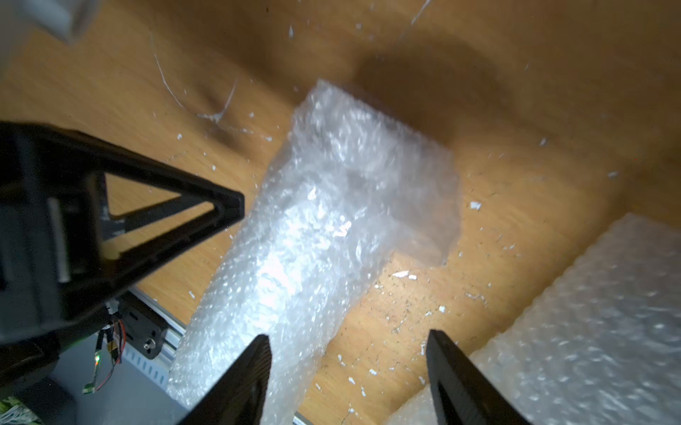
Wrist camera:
how far away is the spot at pixel 298,349 from the camera in this shot
[inches] Answer in a sentence.
The range from the camera to the spot at pixel 298,349 is 6.6 in.
From the camera, how far is the spot at pixel 211,296? [inches] Answer in a sentence.
The distance between the lens and the spot at pixel 211,296 is 7.2 in.
What's the 3D distance the spot at pixel 269,345 to the spot at pixel 222,126? [inches] Answer in a sentence.
The spot at pixel 269,345 and the spot at pixel 222,126 are 7.8 in apart.
For this image, is the spot at pixel 246,310 less than 3 in away from the camera?
no
From where this photo was taken, how far away is the spot at pixel 588,172? [inches] Answer in a sentence.
From where the picture was taken, the spot at pixel 588,172 is about 6.2 in away.
